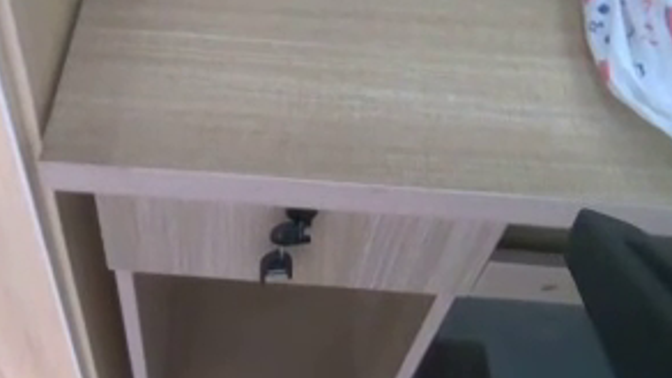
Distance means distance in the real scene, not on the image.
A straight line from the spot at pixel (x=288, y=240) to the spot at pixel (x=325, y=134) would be 7 cm long.
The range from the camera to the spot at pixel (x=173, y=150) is 47 cm.
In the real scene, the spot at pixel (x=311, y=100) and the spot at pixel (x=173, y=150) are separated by 10 cm, point to point.
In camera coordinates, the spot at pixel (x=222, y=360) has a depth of 99 cm.
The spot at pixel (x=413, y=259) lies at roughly 57 cm from the camera.
